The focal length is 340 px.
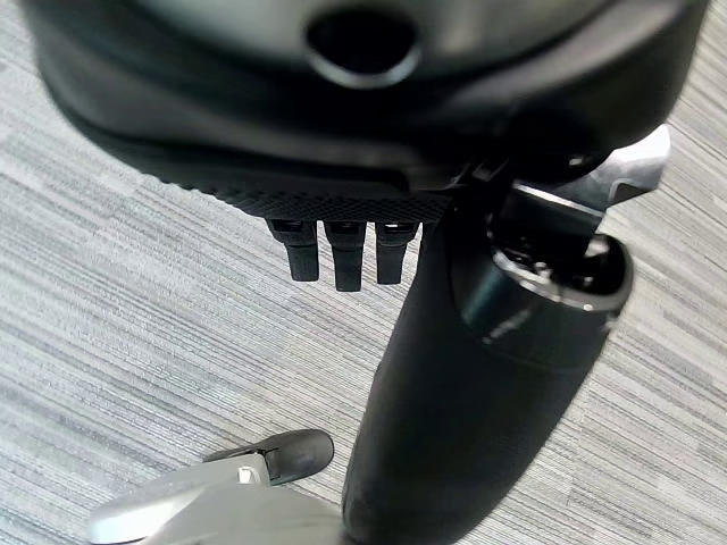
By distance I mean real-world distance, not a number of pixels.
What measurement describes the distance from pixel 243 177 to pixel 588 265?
6.3 centimetres

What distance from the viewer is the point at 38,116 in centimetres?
54.1

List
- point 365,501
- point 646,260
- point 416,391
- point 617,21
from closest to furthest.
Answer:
point 617,21 → point 416,391 → point 365,501 → point 646,260

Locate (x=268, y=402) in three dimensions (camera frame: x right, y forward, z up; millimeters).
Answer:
(-175, 536, -178)

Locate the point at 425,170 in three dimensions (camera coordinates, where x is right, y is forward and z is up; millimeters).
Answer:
(8, 58, 20)

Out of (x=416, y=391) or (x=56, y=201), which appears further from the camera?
(x=56, y=201)

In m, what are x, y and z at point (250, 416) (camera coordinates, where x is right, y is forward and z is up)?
(-0.200, 0.528, -0.196)

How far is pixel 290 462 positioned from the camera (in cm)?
48.5

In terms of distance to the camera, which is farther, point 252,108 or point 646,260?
point 646,260

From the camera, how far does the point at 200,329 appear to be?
534 millimetres

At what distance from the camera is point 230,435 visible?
519 millimetres

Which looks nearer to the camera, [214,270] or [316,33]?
[316,33]

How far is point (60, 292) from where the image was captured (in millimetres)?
506

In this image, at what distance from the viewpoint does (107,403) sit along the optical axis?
494 mm

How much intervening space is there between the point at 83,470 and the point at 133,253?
0.318 meters

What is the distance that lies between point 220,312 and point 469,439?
1.796 ft

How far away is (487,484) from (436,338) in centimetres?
3.6

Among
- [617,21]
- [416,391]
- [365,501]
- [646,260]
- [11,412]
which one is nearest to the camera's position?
[617,21]

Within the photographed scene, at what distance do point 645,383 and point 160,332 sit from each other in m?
0.941

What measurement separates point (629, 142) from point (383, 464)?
3.35 inches

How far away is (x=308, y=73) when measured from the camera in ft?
0.149

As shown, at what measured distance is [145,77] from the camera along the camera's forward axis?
0.148ft

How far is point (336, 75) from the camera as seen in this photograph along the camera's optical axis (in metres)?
0.046
